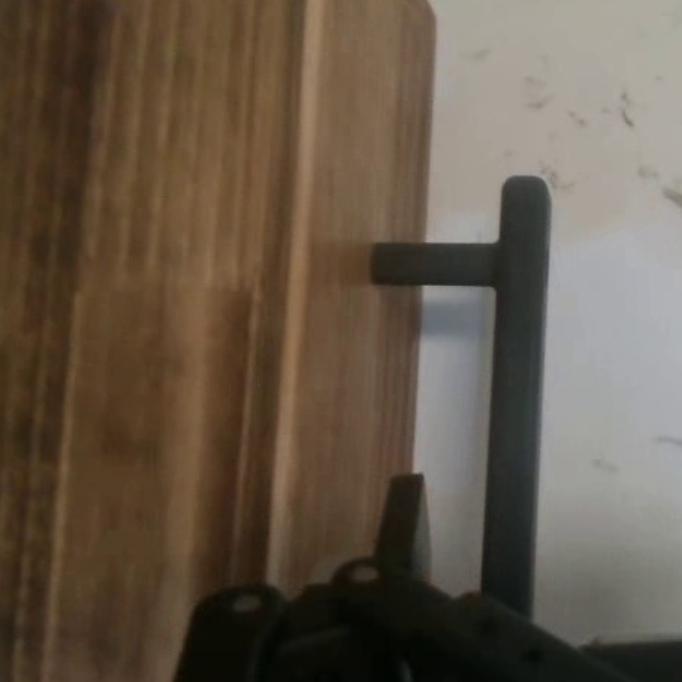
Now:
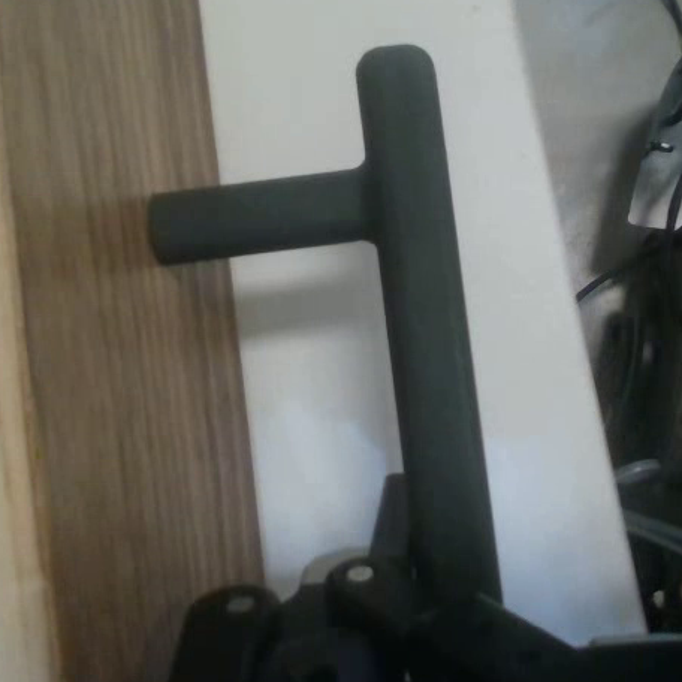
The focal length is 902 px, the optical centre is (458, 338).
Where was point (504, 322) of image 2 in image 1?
out of view
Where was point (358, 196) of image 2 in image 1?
moved
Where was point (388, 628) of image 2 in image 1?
on the gripper
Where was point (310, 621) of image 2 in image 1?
on the gripper
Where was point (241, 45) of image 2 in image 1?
out of view
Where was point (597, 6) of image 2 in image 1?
out of view
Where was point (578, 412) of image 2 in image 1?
out of view
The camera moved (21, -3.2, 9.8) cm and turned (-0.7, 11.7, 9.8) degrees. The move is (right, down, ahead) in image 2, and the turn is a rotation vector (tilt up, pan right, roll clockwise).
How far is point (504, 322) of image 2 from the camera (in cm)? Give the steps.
In image 1: out of view, so can't triangulate
Estimated depth ~ 23.2 cm
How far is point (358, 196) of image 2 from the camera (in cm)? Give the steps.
In image 1: it moved, so can't triangulate
Estimated depth ~ 15.7 cm
